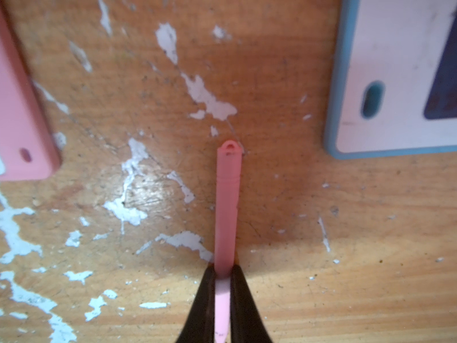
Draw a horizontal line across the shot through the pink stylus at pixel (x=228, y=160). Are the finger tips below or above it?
below
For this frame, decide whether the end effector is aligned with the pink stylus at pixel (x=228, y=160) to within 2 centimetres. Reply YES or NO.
NO
